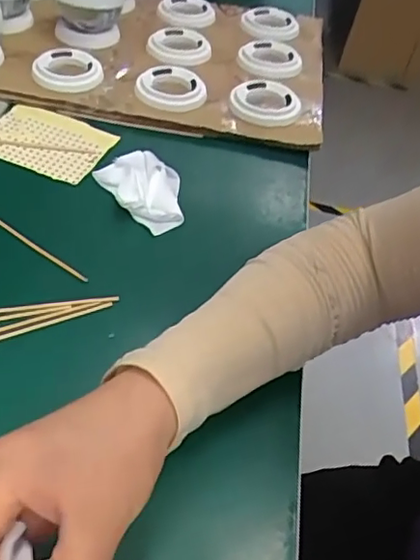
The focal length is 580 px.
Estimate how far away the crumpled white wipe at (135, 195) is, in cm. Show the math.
Edge pixels: (116, 158), (182, 223)
Physical size ≈ 7.9 cm
Size in pixels = √((182 - 116)² + (223 - 158)²) = 93 px
Distance from the camera = focal length × physical size / size in pixels = 580 × 7.9 / 93 = 49.3 cm
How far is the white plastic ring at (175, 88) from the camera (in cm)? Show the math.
Edge pixels: (135, 84), (207, 94)
Physical size ≈ 7.3 cm
Size in pixels = √((207 - 135)² + (94 - 84)²) = 73 px
Distance from the camera = focal length × physical size / size in pixels = 580 × 7.3 / 73 = 58.0 cm
